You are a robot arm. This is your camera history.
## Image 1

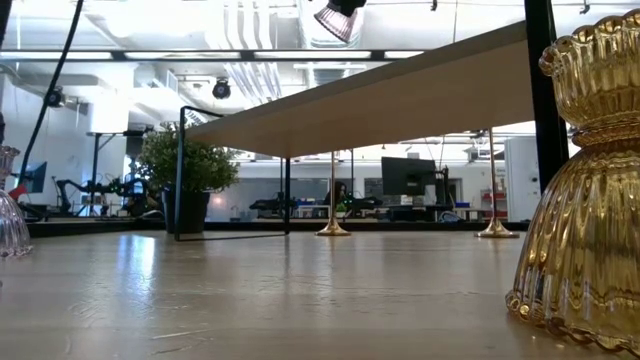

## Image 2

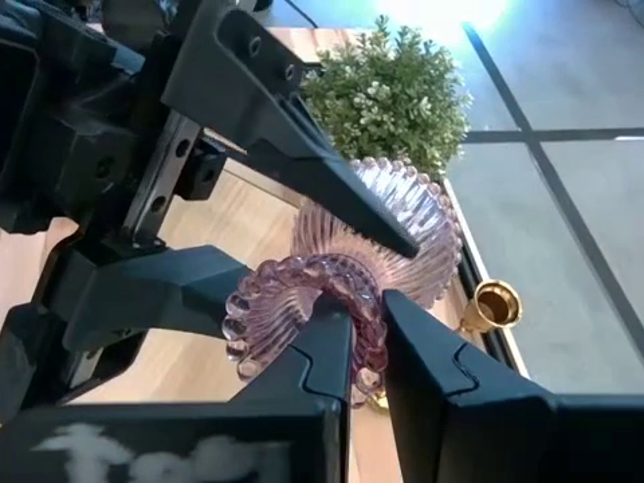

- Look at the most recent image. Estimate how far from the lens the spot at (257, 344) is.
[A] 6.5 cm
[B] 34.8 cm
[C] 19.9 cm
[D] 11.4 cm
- [D] 11.4 cm
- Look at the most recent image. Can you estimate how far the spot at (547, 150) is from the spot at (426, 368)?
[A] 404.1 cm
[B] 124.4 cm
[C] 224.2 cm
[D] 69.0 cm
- [C] 224.2 cm
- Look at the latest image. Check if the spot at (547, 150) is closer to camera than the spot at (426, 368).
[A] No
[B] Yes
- [A] No
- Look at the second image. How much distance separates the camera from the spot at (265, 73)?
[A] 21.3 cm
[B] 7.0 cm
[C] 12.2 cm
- [C] 12.2 cm
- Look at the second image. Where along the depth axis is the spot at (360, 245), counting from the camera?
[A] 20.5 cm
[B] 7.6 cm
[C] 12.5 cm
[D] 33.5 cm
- [C] 12.5 cm
